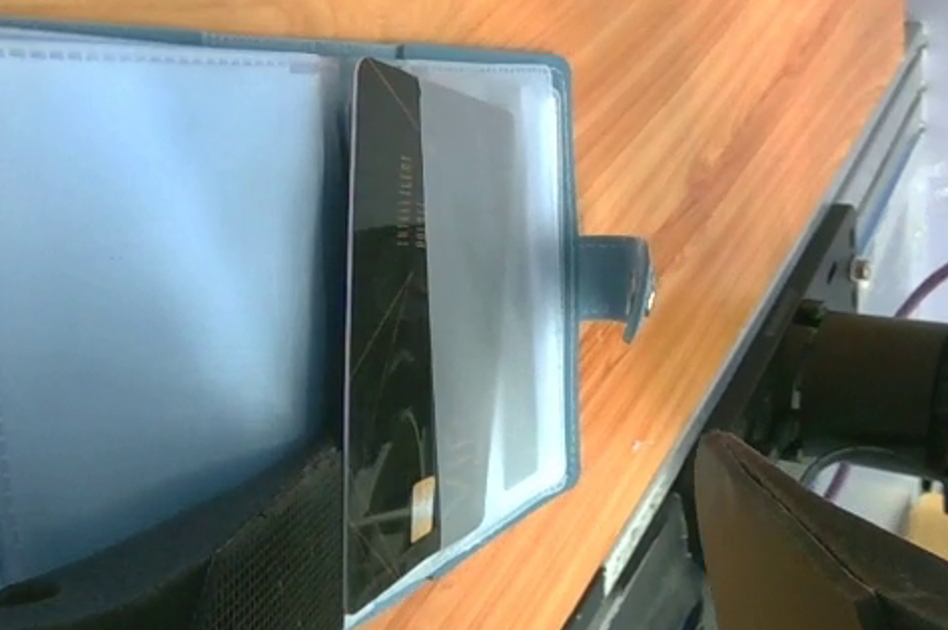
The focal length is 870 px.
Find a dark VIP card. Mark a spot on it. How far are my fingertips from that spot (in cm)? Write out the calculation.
Where the fingertips would meet: pixel (523, 445), depth ≈ 14.9 cm
Dark VIP card: pixel (392, 513), depth ≈ 14.5 cm
Ahead = object depth - fingertip depth = 14.5 - 14.9 = -0.4 cm
Right of the fingertips ≈ -2.2 cm
Down from the fingertips ≈ 1.1 cm
Straight-line distance = √(ahead² + right² + down²) = √((-0.4)² + (-2.2)² + 1.1²) = 2.5 cm
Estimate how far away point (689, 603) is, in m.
0.310
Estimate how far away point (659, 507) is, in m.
0.285
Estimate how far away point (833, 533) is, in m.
0.095
